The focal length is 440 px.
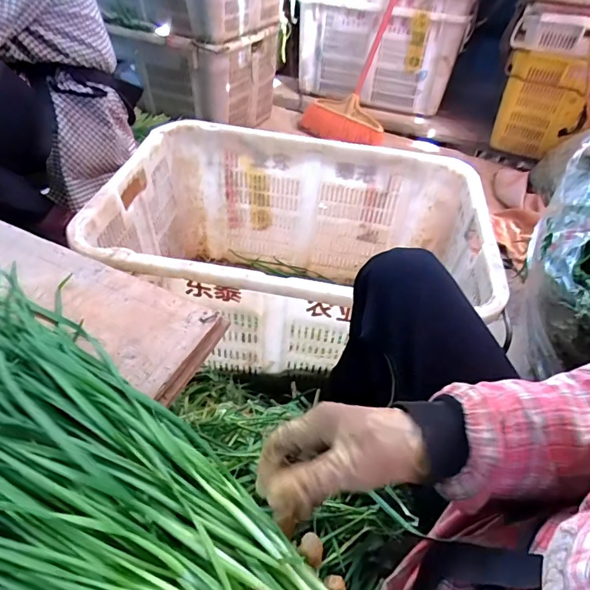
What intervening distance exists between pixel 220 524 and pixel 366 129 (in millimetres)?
1513

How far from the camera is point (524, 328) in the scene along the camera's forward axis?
1029mm

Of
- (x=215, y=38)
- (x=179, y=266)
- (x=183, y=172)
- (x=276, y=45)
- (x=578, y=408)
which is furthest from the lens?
(x=276, y=45)

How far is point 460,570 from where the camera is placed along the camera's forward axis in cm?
36.8

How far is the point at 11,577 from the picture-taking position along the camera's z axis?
0.28m

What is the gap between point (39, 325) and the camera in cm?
47.5

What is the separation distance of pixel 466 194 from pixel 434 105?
3.629 ft

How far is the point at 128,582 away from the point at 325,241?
2.921 feet

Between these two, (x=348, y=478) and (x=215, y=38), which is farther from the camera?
(x=215, y=38)

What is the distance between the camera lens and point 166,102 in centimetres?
152.4

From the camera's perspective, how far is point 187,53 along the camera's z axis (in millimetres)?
1336

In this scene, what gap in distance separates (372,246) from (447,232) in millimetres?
177

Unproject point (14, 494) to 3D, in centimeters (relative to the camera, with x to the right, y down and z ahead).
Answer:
(-20.1, 14.3, 31.5)

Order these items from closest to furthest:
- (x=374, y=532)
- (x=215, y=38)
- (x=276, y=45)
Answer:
1. (x=374, y=532)
2. (x=215, y=38)
3. (x=276, y=45)

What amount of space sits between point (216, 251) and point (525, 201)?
0.95 metres

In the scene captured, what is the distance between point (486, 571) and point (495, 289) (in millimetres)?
388

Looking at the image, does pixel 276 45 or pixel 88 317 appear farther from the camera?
pixel 276 45

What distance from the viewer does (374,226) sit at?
3.391 feet

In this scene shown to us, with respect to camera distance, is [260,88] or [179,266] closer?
[179,266]

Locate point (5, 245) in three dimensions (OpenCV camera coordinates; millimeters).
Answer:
(-380, -65, 576)

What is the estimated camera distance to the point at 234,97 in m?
1.48

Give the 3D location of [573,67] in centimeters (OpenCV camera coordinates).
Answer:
(87.1, -70.9, 137.1)

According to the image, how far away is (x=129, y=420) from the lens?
0.38 m
